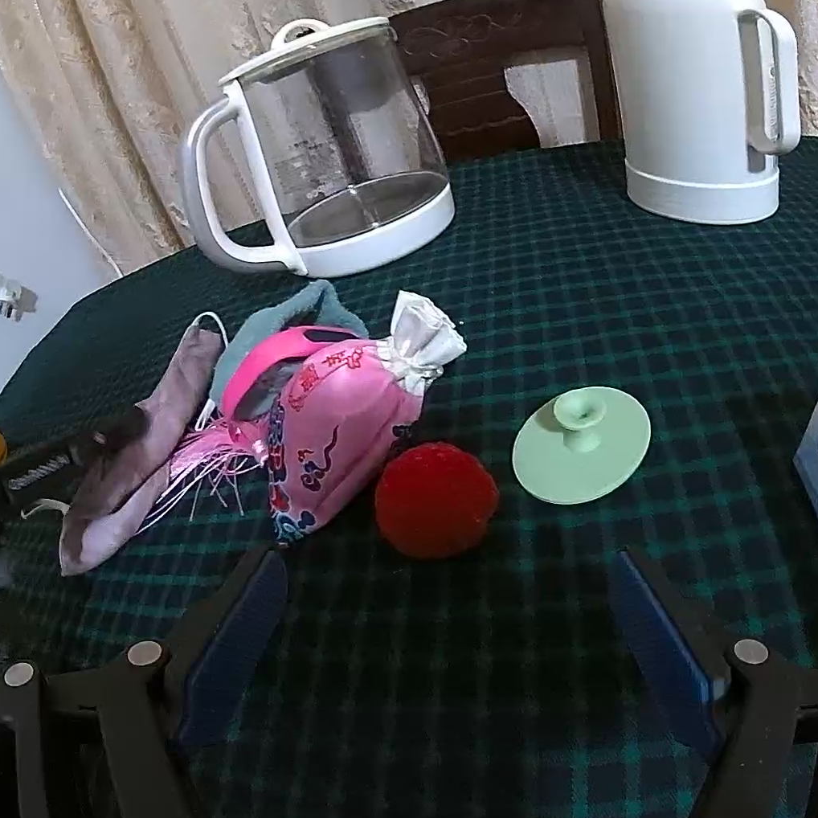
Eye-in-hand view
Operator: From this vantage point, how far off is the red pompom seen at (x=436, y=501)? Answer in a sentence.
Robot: Its depth is about 0.160 meters.
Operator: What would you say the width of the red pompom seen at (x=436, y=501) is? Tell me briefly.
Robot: Approximately 0.040 meters.
